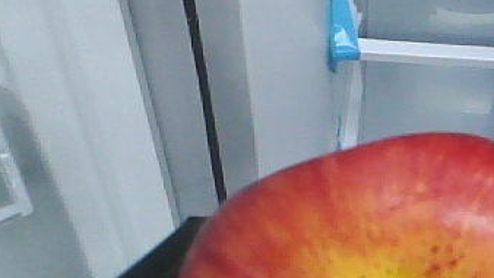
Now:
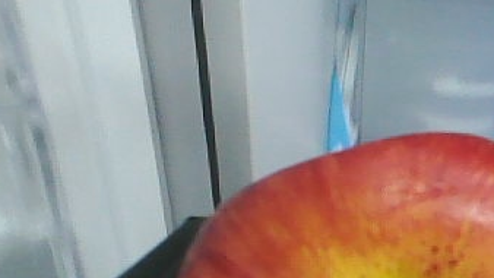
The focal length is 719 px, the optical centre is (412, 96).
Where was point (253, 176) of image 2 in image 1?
[244, 52]
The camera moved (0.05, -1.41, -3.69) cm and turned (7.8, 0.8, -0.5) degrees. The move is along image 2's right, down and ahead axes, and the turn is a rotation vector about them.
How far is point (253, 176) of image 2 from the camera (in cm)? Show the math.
In image 1: (244, 52)
Lens distortion: small
Without the rotation = (244, 52) rotated by (-7.8, -0.8, 0.5) degrees = (233, 149)
Disparity in y = 149 - 176 = -27 px
Pixels from centre = 149 - 96 = 53 px
Depth = (focal length * move down - pixels from centre * move ahead) / disparity = (719 * (-1.41) - 53 * (-3.69)) / (-27) = (-1013.79 - (-195.57)) / (-27) = -818.22 / (-27) = 30.3 cm
